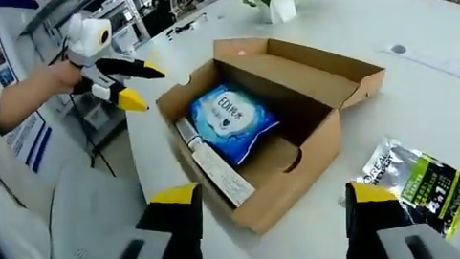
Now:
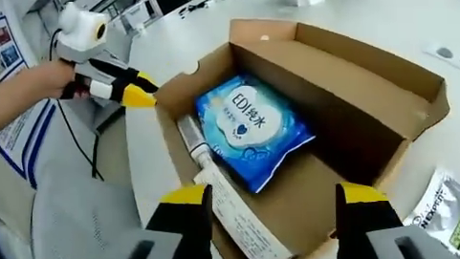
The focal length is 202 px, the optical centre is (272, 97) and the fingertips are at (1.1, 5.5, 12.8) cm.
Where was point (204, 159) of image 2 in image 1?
[198, 146]
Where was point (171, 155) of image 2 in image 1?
[171, 146]
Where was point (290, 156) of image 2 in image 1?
[262, 137]
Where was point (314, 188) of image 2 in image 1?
[278, 158]
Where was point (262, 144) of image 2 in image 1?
[241, 131]
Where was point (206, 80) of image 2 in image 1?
[196, 89]
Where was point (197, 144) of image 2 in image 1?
[192, 137]
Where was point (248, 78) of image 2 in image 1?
[230, 86]
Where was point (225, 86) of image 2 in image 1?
[212, 93]
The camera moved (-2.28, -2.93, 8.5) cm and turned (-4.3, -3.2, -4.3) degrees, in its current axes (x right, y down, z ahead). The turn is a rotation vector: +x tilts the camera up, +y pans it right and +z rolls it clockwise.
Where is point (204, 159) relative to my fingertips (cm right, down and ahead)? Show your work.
In image 1: (198, 146)
Lens distortion: small
Without the rotation = (198, 146) rotated by (4.3, 3.2, 4.3) degrees = (209, 124)
Shift in y = 124 − 159 = -35 px
Pixels from centre = 124 − 97 = 27 px
Depth = (focal length × move down − pixels from centre × move ahead) ÷ shift = (202 × (-2.93) − 27 × 8.5) ÷ (-35) = (-591.86 − 229.5) ÷ (-35) = -821.36 ÷ (-35) = 23.5 cm
Right of the camera ≈ -8.6 cm
Down from the camera ≈ 7.7 cm
From the fingertips = (right, down, depth) − fingertips = (-8.6, 7.7, 23.5) − (1.1, 5.5, 12.8) = (-9.7, 2.2, 10.7) cm
Is that point where the fingertips would close? no
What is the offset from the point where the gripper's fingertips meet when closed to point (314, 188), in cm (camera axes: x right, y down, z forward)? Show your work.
In image 1: (278, 158)
Lens distortion: too large to triangulate
Estimated depth ≈ 20.1 cm
Right of the camera ≈ 4.5 cm
Down from the camera ≈ 9.9 cm
From the fingertips = (right, down, depth) − fingertips = (4.5, 9.9, 20.1) − (1.1, 5.5, 12.8) = (3.4, 4.4, 7.3) cm
Is that point where the fingertips would close? no
